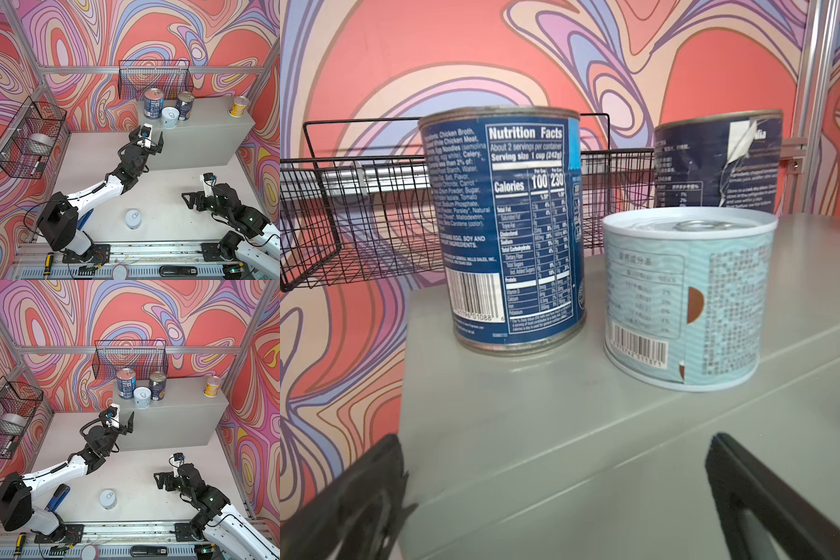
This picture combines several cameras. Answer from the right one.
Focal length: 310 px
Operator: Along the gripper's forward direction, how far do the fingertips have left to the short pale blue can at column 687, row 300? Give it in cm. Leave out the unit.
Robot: 4.5
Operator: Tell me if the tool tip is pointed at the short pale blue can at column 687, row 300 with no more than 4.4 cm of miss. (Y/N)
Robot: N
